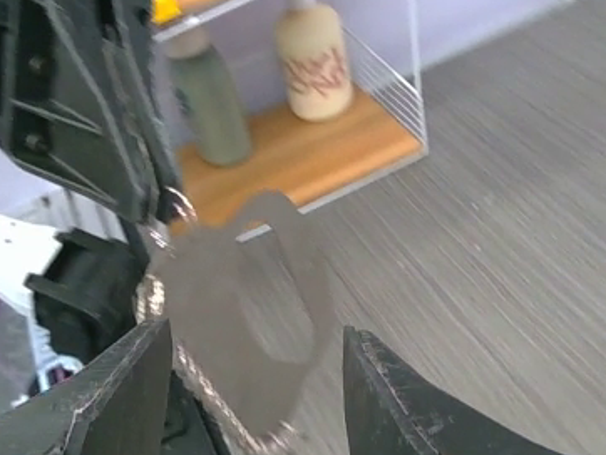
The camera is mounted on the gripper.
From the camera's viewpoint, is pixel (315, 32) closer in than pixel (200, 260)?
Answer: No
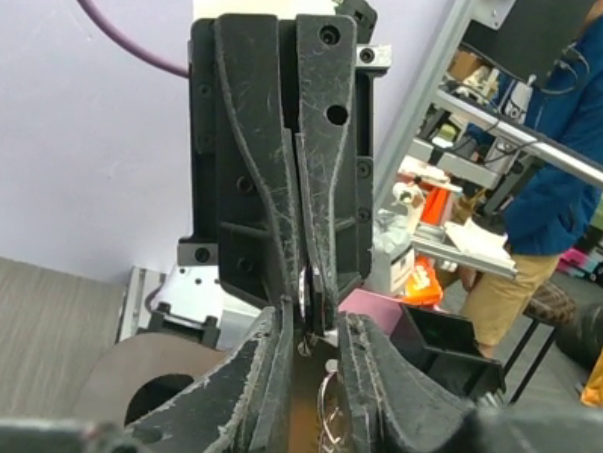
From the camera's viewpoint, is pixel (422, 136) closer in than pixel (541, 194)?
Answer: Yes
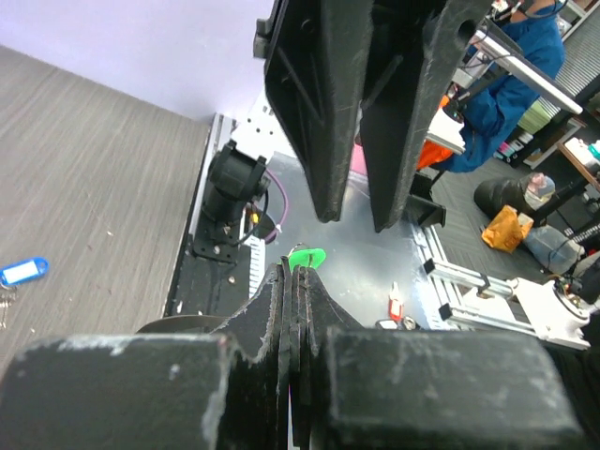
From the camera's viewpoint, is pixel (474, 97) closer in than pixel (453, 228)?
Answer: Yes
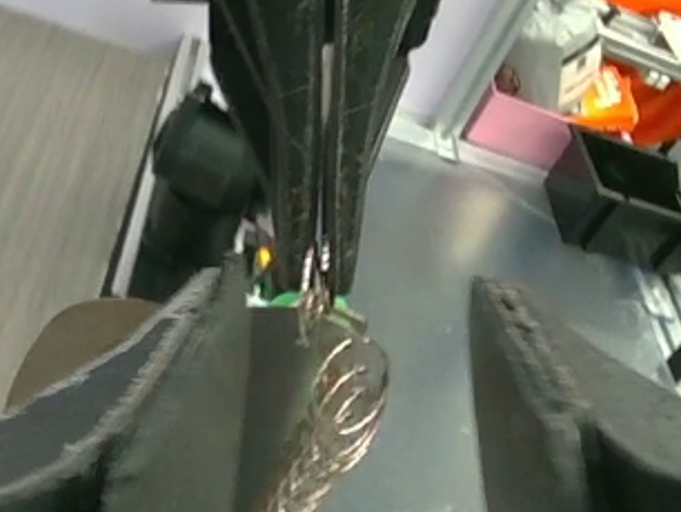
From the camera's viewpoint, is pixel (573, 5) closer in than pixel (214, 103)?
Answer: No
